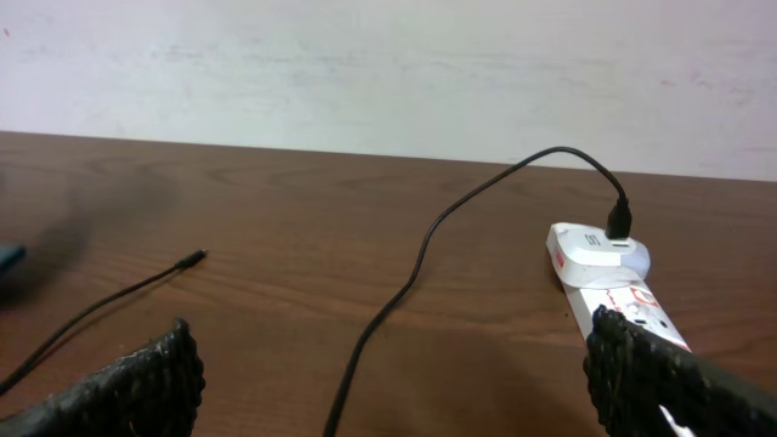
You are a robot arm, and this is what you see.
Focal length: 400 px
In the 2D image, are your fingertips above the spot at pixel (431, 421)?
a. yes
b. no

a. yes

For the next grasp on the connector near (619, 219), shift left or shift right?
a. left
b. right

b. right

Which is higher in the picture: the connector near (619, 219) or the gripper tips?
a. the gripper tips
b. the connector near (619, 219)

b. the connector near (619, 219)

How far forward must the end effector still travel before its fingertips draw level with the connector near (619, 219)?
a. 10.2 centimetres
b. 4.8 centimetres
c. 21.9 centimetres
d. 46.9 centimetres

c. 21.9 centimetres

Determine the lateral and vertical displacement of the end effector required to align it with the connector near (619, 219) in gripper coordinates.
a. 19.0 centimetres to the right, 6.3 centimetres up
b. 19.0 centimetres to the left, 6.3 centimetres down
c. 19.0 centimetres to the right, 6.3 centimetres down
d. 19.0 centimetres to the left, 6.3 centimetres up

c. 19.0 centimetres to the right, 6.3 centimetres down

